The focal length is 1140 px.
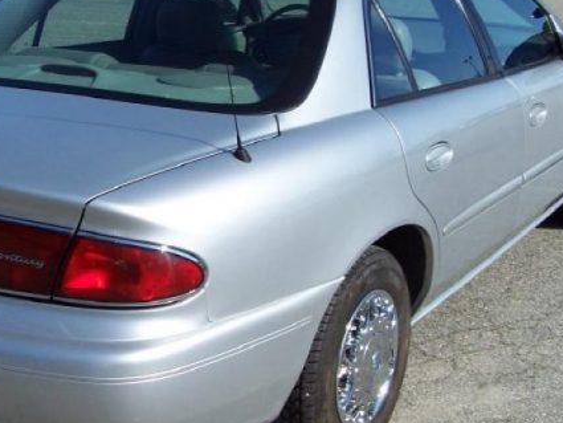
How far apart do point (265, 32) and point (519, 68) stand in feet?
4.40

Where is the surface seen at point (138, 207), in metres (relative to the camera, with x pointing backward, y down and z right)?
(-2.85, -0.01, -0.36)

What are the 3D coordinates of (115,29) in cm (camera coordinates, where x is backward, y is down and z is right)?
(-443, -71, -65)

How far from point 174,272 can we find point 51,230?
0.33 m

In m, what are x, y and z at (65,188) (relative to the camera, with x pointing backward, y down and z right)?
(-2.89, -0.06, -0.55)

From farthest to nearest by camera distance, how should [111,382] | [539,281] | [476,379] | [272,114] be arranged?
[539,281], [476,379], [272,114], [111,382]

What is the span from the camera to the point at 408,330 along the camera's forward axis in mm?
3862

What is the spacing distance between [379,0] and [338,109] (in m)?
0.63

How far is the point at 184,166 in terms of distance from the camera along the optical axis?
3.07 m

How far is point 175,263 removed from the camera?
2.87m

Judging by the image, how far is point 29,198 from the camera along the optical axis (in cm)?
289

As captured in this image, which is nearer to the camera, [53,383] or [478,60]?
[53,383]

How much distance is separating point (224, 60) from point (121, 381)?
1.45 metres

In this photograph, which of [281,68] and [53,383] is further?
[281,68]

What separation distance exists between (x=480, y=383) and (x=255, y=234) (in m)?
1.63

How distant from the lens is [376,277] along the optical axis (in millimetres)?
3571

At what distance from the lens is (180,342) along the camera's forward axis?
2.88 meters

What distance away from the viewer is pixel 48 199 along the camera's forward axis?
2874mm

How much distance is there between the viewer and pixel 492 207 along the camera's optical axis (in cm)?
446

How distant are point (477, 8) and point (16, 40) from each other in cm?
188

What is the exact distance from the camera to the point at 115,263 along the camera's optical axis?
2.84 metres

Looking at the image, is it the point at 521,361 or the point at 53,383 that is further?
the point at 521,361

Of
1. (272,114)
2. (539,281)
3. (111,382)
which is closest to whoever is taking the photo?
(111,382)
